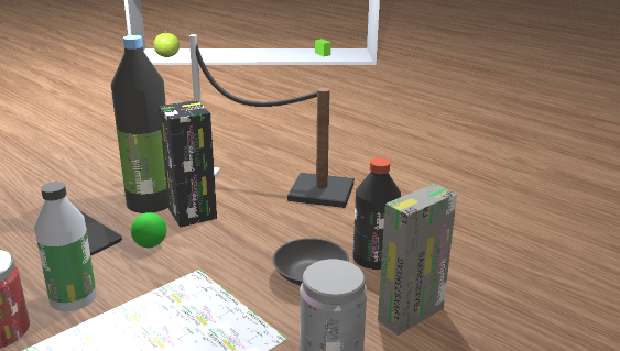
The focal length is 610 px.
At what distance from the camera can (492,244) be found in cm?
102.7

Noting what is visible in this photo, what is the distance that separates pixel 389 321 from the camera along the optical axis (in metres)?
0.83

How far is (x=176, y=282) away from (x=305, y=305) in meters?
0.28

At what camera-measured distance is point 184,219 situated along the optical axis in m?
1.06

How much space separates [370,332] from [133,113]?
52.6cm

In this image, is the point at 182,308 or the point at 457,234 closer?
the point at 182,308

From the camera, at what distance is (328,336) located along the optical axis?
0.73 metres

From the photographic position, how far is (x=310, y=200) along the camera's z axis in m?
1.14

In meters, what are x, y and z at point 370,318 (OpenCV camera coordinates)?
(0.084, 0.198, 0.858)

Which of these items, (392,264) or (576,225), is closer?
(392,264)

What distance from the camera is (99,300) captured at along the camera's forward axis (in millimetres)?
887

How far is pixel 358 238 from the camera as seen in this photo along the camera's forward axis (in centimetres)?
95.4

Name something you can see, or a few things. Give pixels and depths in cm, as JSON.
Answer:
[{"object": "ball", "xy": [149, 230], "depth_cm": 97.8}, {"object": "bowl", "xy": [304, 255], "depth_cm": 97.6}]

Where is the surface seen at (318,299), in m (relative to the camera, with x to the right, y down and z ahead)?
(0.010, 0.144, 0.717)

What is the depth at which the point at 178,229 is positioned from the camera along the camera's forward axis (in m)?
1.06

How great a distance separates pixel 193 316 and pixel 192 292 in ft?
0.18

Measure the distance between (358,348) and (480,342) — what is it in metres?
0.17
